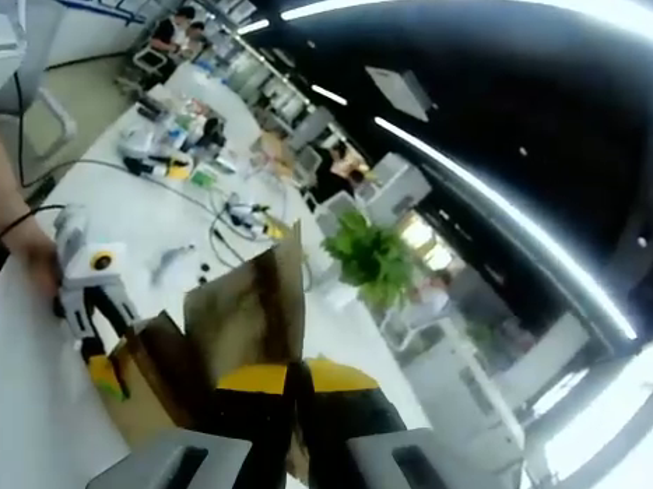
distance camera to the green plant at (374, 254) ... 87.9 centimeters
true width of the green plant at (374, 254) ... 21.9 centimeters
